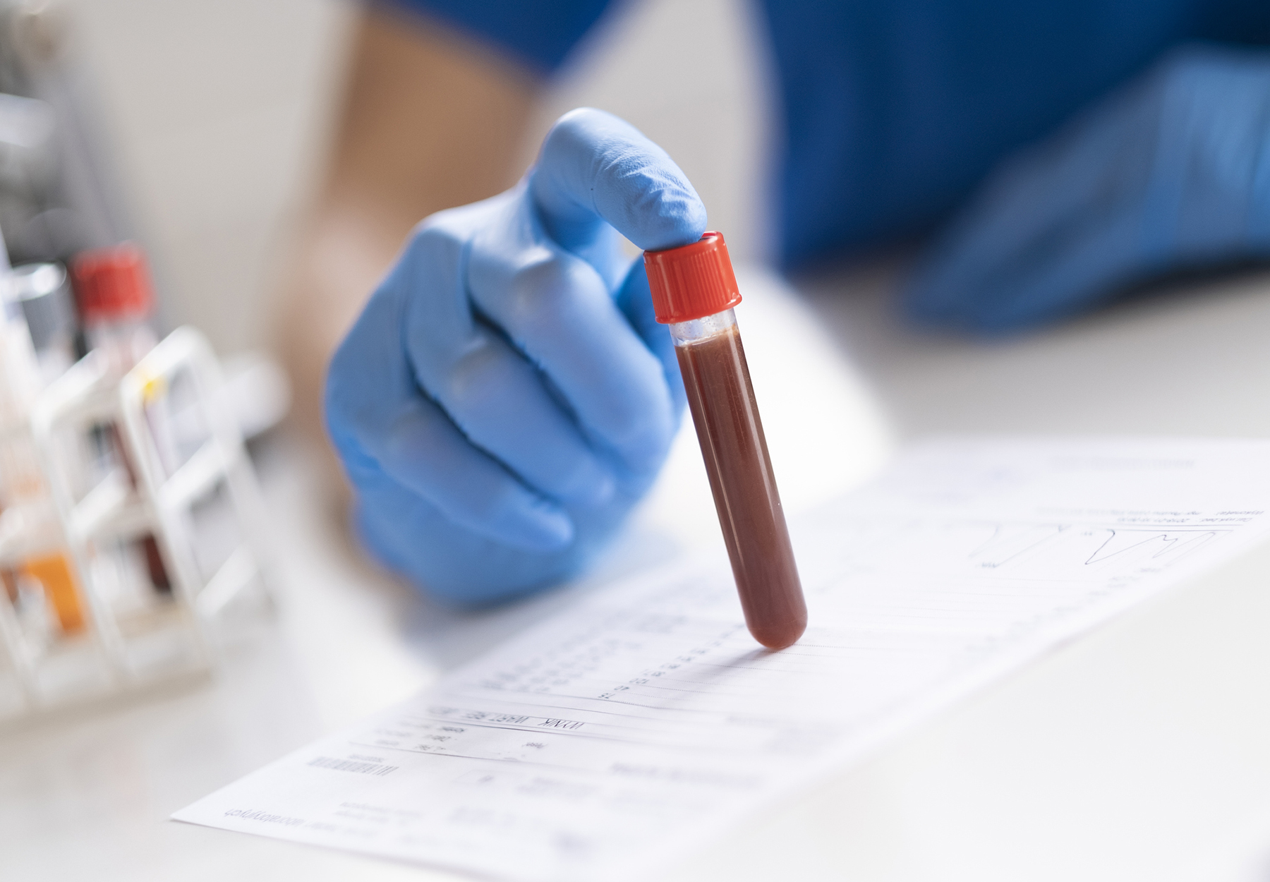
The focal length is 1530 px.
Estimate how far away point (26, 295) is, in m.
0.452
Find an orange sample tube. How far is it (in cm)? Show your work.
Position in the image: (732, 431)
Edge pixels: (682, 248), (781, 648)
Size in the image = √((781 − 682)² + (648 − 248)²) = 412 px
Physical size ≈ 9.6 cm
Distance from the camera = focal length × physical size ÷ size in the image = 1530 × 9.6 ÷ 412 = 35.7 cm
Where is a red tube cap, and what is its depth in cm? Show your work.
Position in the image: (691, 280)
Edge pixels: (653, 296), (730, 263)
Size in the image = √((730 − 653)² + (296 − 263)²) = 84 px
Physical size ≈ 1.9 cm
Distance from the camera = focal length × physical size ÷ size in the image = 1530 × 1.9 ÷ 84 = 34.6 cm
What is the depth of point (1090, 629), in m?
0.334
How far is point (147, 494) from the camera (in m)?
0.435
